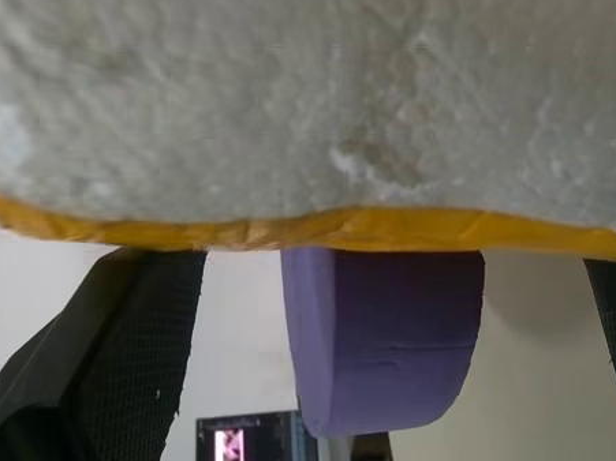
Tell me which of point (333,368) and point (157,186) is more distant from the lens. Answer in a sentence. The farther one is point (333,368).
Tell me the distance from the viewpoint to point (160,408). Give it in inches. Tell me briefly. About 3.1 inches from the camera.
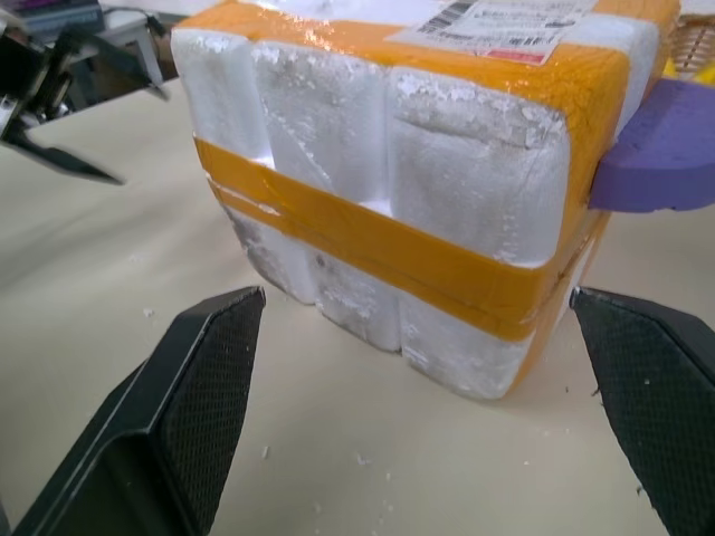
Tell me which of point (670,327) and point (466,227) is more distant from the lens. Answer in a sentence. The farther one is point (466,227).
Tell me the distance from the viewpoint to point (211,360). Give it in inches. Tell me briefly. About 2.8 inches from the camera.
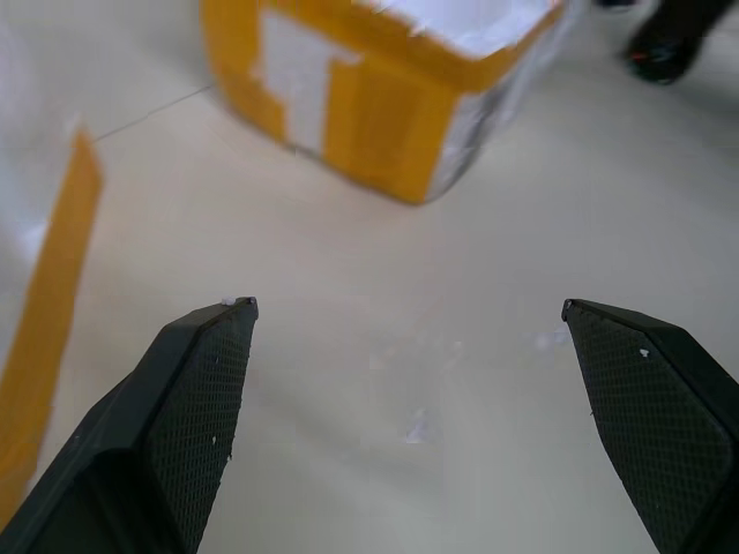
Tell me which of point (229,344) and point (478,136) is more distant from the lens. Answer in a sentence. The farther one is point (478,136).
Tell me the distance from the viewpoint to point (56,207). Give it in inches. Tell me briefly. About 7.8 inches from the camera.
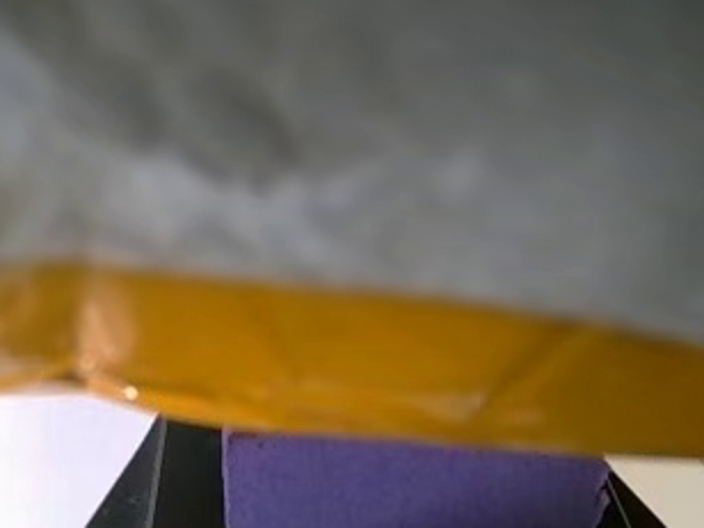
Tell me which of point (590,5) and point (373,497) is more distant from the lens. Answer in a sentence. The farther one is point (373,497).
Tell me the distance from the viewpoint to point (437,140). Give it in inches. Tell me briefly. About 1.6 inches from the camera.
